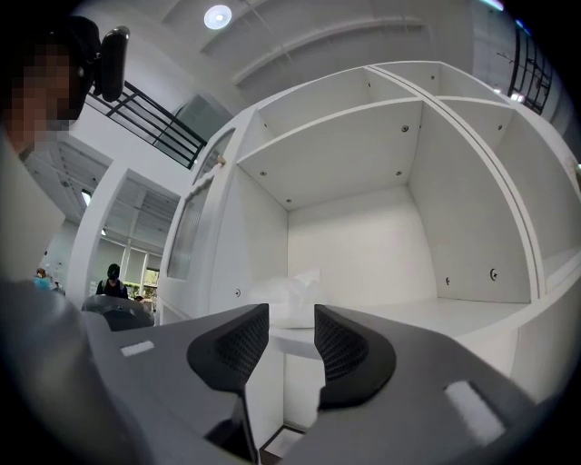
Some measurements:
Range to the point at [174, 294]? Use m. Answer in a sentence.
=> Looking through the camera, the point at [174, 294] is about 0.217 m away.
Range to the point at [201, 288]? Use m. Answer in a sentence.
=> Looking through the camera, the point at [201, 288] is about 0.176 m away.
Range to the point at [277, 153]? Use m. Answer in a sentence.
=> Looking through the camera, the point at [277, 153] is about 0.262 m away.
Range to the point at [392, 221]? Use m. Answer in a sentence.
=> Looking through the camera, the point at [392, 221] is about 0.304 m away.
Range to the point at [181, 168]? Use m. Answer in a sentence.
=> Looking through the camera, the point at [181, 168] is about 1.505 m away.
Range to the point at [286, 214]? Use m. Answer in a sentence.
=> Looking through the camera, the point at [286, 214] is about 0.458 m away.
